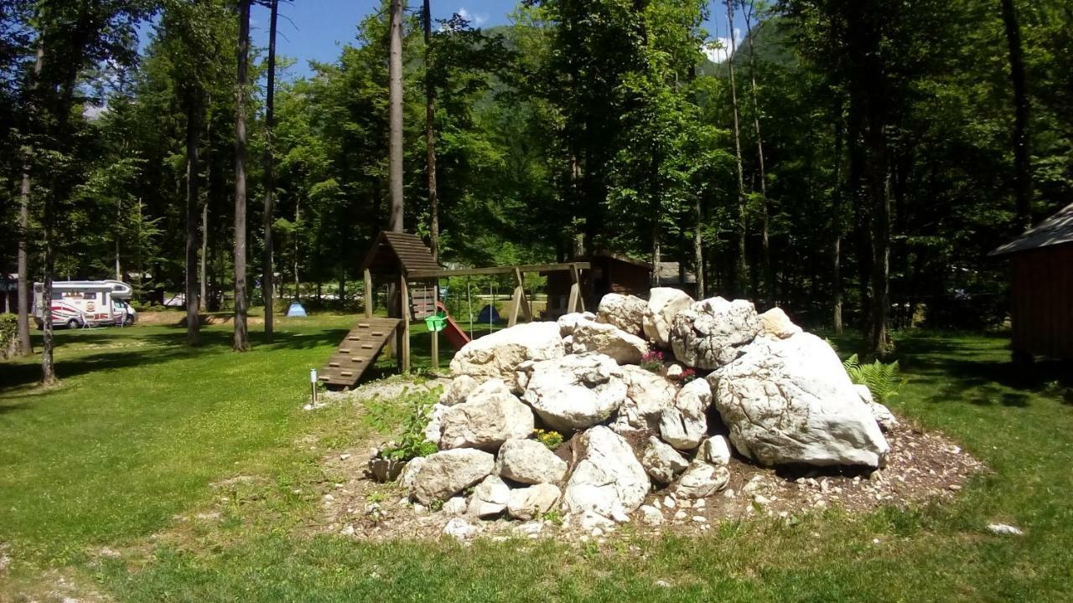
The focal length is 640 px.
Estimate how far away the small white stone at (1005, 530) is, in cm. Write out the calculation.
Edge pixels: (986, 528), (1023, 531)
Physical size ≈ 32.4 cm
Size in pixels = √((1023 − 986)² + (531 − 528)²) = 37 px
Distance = focal length × physical size / size in pixels = 640 × 32.4 / 37 = 560.4 cm
